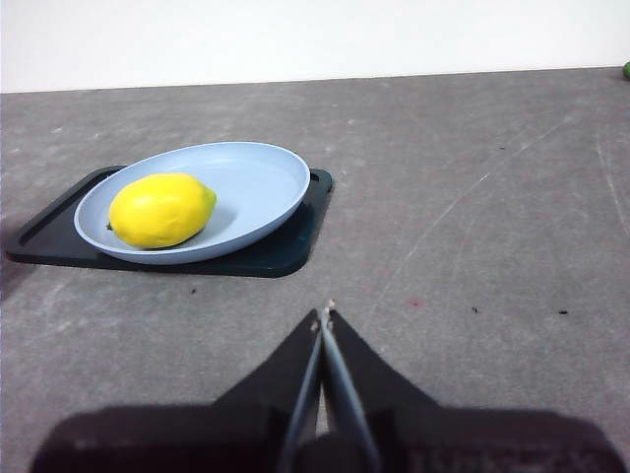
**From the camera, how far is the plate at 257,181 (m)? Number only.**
0.429

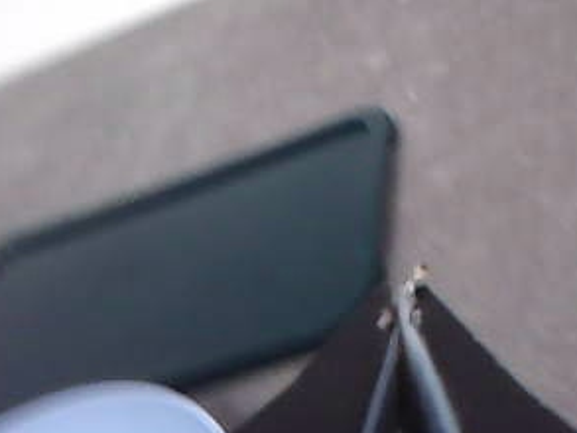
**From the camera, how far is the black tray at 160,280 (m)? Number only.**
0.434

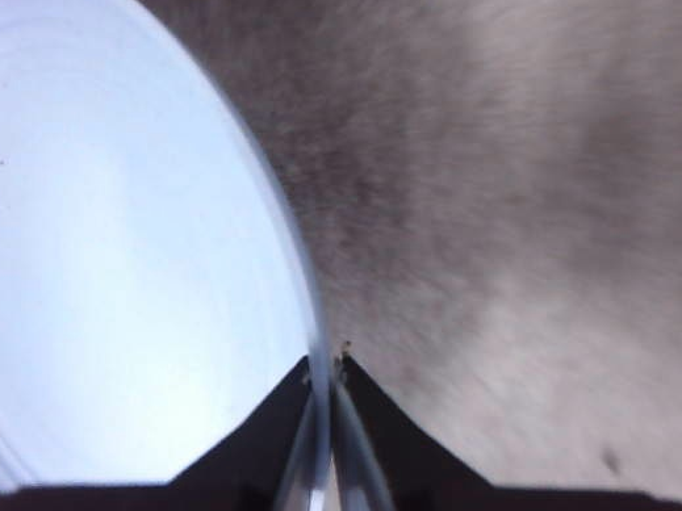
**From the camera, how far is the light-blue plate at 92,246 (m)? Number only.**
0.175

